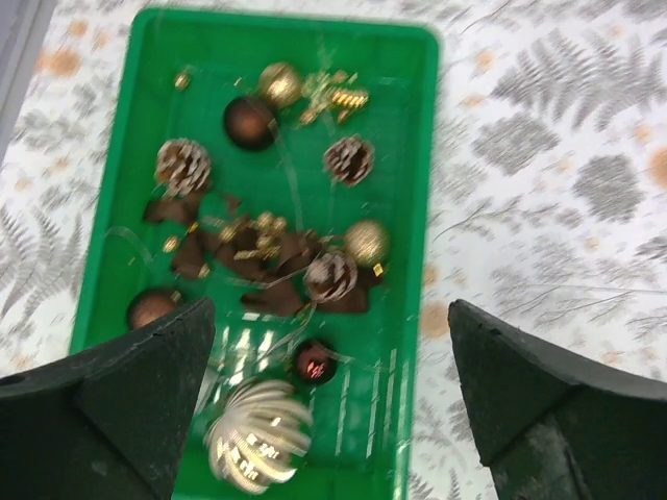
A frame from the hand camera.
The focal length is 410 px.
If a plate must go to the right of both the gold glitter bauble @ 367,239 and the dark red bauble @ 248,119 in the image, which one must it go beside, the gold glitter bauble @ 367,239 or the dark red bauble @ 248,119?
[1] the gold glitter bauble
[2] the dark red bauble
1
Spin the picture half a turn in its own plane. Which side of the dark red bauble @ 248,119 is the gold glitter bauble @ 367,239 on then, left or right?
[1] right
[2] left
2
